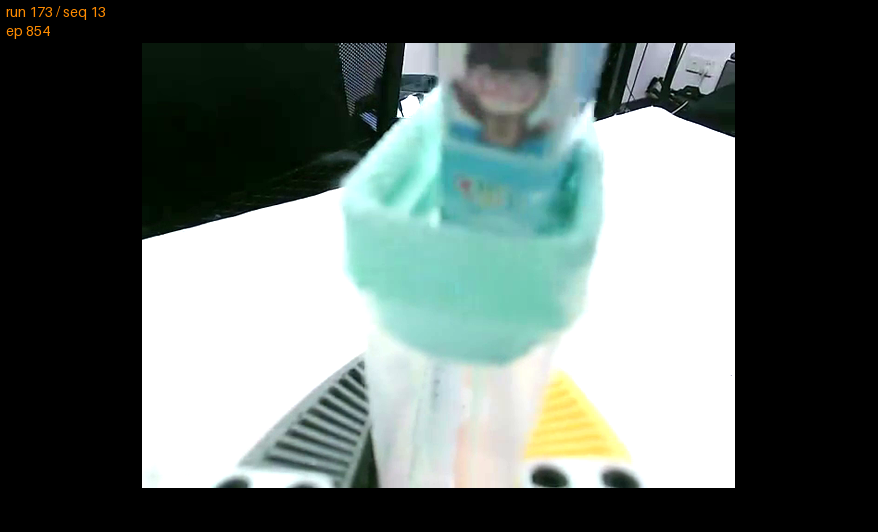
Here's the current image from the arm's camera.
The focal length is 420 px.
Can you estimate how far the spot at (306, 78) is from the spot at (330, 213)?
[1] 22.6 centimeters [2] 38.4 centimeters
[1] 22.6 centimeters
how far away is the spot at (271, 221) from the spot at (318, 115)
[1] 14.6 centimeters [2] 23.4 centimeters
[2] 23.4 centimeters
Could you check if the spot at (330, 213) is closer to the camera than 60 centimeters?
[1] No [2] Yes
[2] Yes
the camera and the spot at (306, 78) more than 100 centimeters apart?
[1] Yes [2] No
[2] No
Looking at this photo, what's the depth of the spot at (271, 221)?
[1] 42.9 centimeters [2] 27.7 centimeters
[1] 42.9 centimeters
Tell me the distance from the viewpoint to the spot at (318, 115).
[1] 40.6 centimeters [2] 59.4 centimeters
[2] 59.4 centimeters
